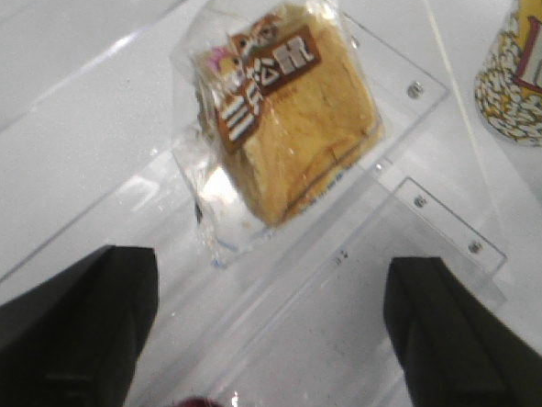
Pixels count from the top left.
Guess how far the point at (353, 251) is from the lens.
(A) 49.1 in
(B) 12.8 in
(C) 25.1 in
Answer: B
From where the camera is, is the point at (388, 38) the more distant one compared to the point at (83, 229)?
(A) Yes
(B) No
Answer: A
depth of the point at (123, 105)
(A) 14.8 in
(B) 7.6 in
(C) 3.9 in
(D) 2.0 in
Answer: A
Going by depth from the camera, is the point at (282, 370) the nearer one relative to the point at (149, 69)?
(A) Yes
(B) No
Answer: A
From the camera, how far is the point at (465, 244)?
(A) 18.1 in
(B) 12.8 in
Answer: B
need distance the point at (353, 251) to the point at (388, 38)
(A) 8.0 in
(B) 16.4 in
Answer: A
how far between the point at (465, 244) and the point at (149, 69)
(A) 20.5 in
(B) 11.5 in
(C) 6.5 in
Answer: B
